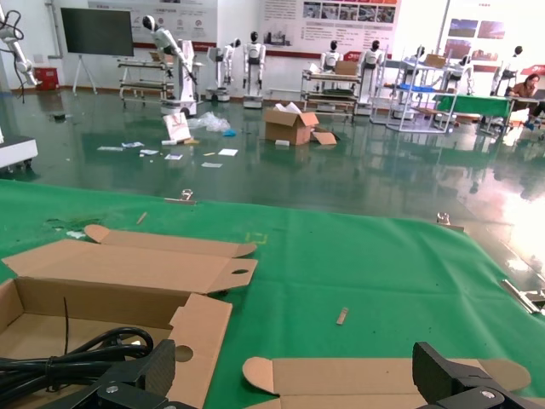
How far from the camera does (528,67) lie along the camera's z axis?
16.505 feet

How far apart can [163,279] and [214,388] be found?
153mm

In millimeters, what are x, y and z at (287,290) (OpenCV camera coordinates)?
(19, 123, 492)

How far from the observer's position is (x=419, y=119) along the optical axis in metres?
5.78

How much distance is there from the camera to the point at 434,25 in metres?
5.42

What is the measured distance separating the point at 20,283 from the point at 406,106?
235.94 inches

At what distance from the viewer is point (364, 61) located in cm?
566.7

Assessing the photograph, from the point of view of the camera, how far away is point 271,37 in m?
6.13

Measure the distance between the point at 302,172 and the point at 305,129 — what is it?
1001 millimetres

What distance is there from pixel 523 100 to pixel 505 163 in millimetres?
1457

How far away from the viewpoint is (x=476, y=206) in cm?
295.3

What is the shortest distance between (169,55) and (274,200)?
11.704 feet

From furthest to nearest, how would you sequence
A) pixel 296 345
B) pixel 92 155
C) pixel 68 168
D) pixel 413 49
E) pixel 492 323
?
1. pixel 413 49
2. pixel 92 155
3. pixel 68 168
4. pixel 492 323
5. pixel 296 345

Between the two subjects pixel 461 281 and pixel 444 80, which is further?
pixel 444 80

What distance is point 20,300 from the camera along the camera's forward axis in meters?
0.41

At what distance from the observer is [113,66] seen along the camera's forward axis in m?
6.10

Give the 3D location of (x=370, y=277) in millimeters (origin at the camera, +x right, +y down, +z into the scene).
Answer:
(155, 113, 534)

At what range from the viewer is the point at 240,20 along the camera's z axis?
20.036 ft

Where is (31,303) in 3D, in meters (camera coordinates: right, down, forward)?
(-0.300, 0.120, 0.407)

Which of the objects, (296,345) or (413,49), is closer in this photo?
(296,345)

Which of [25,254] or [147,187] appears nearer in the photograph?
[25,254]

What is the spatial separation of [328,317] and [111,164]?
3274 mm

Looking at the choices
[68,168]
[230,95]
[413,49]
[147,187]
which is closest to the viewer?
[147,187]
